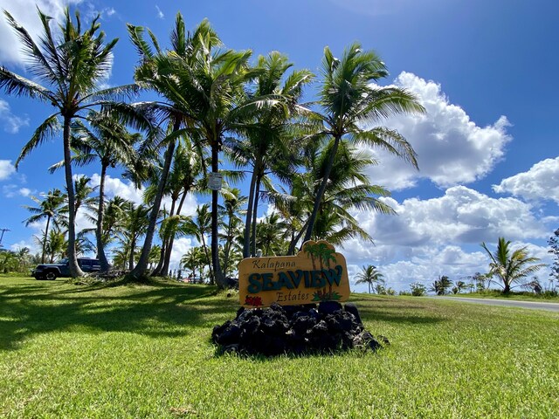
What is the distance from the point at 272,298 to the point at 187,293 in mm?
7809

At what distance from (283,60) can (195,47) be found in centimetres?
360

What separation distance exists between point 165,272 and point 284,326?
1816 cm

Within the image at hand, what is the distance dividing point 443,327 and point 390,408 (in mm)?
4809

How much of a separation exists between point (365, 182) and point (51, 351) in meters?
16.4

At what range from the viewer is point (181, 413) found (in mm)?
2604

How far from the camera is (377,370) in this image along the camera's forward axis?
3.62 metres

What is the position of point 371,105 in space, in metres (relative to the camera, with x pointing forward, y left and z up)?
(13.17, -3.42, 3.87)

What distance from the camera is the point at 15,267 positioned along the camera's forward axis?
30.9m

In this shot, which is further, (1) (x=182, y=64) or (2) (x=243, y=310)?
(1) (x=182, y=64)

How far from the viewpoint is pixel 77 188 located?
30109 millimetres

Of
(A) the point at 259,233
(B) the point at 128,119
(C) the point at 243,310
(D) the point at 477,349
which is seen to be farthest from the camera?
(A) the point at 259,233

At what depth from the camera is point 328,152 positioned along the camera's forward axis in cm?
1797

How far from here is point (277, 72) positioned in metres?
14.7

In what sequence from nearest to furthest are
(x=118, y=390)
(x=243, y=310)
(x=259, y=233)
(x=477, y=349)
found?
1. (x=118, y=390)
2. (x=477, y=349)
3. (x=243, y=310)
4. (x=259, y=233)

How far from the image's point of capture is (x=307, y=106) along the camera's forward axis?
14969mm

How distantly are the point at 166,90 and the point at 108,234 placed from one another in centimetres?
2521

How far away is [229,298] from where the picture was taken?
11977 mm

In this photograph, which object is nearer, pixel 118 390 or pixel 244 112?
pixel 118 390

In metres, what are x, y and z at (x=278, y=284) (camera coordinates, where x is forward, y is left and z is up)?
(6.32, 0.02, -1.33)

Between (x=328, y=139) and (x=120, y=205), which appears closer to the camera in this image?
(x=328, y=139)

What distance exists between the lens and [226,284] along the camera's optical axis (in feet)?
44.7

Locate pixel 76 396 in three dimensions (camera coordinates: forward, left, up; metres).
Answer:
(2.89, 1.65, -1.53)
